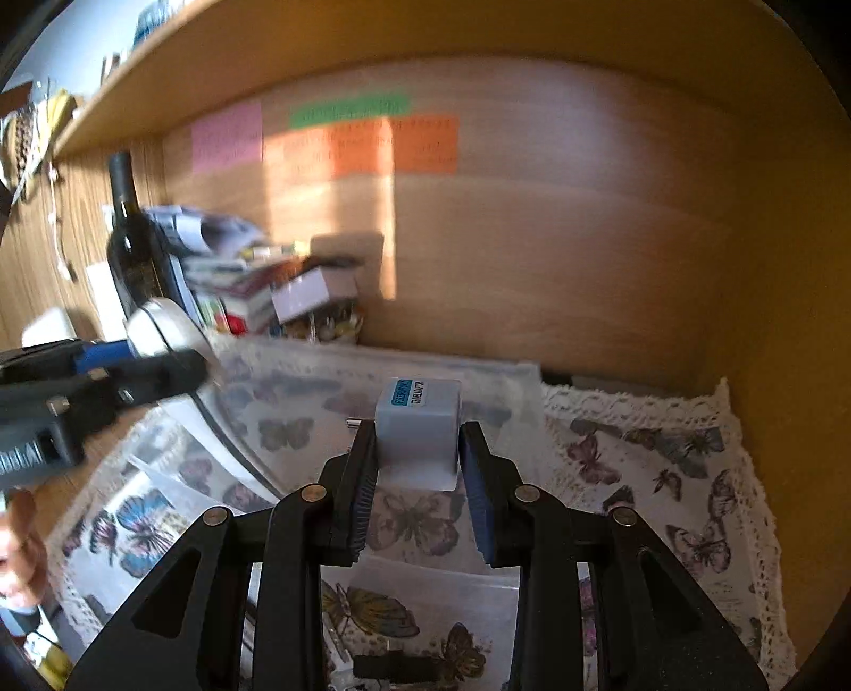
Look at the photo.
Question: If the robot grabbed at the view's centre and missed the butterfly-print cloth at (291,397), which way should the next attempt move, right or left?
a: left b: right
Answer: a

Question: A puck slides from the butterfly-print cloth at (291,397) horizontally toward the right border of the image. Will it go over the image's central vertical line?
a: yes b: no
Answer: a

